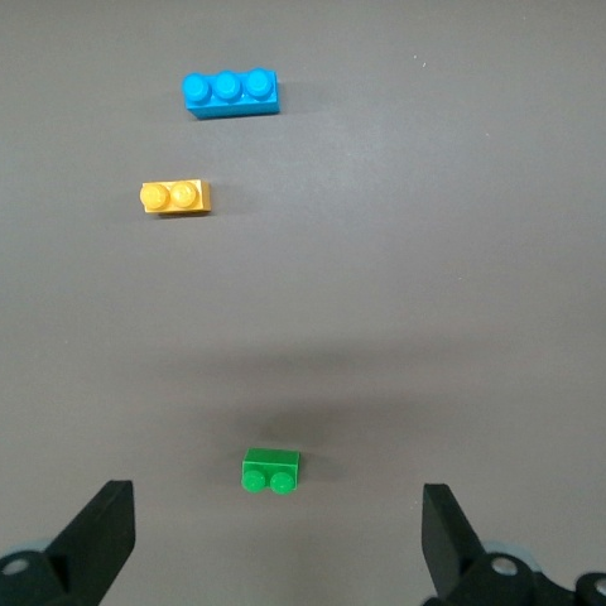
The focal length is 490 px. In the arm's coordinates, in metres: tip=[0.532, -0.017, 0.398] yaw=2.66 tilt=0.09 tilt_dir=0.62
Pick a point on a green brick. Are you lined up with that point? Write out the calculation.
Green brick: pixel (267, 467)
Spot straight below the gripper: (316, 304)
Offset right in the picture: about -0.059 m
Offset up in the picture: about -0.180 m
Picture right, in the arm's axes = (cos(yaw), sin(yaw)) = (cos(2.66), sin(2.66)) = (-0.886, 0.463)
Picture up, in the arm's axes = (-sin(yaw), cos(yaw)) = (-0.463, -0.886)
Move = offset right * picture right + offset up * picture up = -0.059 * (-0.886, 0.463) + (-0.180) * (-0.463, -0.886) = (0.136, 0.132) m
New position = tip + move = (0.532, -0.017) + (0.136, 0.132) = (0.668, 0.115) m
Distance to move = sqrt(0.136^2 + 0.132^2) = 0.190 m
Lined up (within 0.02 m)? 0.190 >= 0.02, so no
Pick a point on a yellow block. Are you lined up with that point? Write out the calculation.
Yellow block: pixel (160, 196)
Spot straight below the gripper: (316, 304)
Offset right in the picture: about -0.157 m
Offset up in the picture: about 0.123 m
Picture right, in the arm's axes = (cos(yaw), sin(yaw)) = (cos(2.66), sin(2.66)) = (-0.886, 0.463)
Picture up, in the arm's axes = (-sin(yaw), cos(yaw)) = (-0.463, -0.886)
Move = offset right * picture right + offset up * picture up = -0.157 * (-0.886, 0.463) + 0.123 * (-0.463, -0.886) = (0.082, -0.182) m
New position = tip + move = (0.532, -0.017) + (0.082, -0.182) = (0.614, -0.199) m
Distance to move = sqrt(0.082^2 + (-0.182)^2) = 0.200 m
Lined up (within 0.02 m)? 0.200 >= 0.02, so no
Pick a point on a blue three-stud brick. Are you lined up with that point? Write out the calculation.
Blue three-stud brick: pixel (227, 94)
Spot straight below the gripper: (316, 304)
Offset right in the picture: about -0.083 m
Offset up in the picture: about 0.222 m
Picture right, in the arm's axes = (cos(yaw), sin(yaw)) = (cos(2.66), sin(2.66)) = (-0.886, 0.463)
Picture up, in the arm's axes = (-sin(yaw), cos(yaw)) = (-0.463, -0.886)
Move = offset right * picture right + offset up * picture up = -0.083 * (-0.886, 0.463) + 0.222 * (-0.463, -0.886) = (-0.029, -0.235) m
New position = tip + move = (0.532, -0.017) + (-0.029, -0.235) = (0.503, -0.252) m
Distance to move = sqrt((-0.029)^2 + (-0.235)^2) = 0.237 m
Lined up (within 0.02 m)? 0.237 >= 0.02, so no
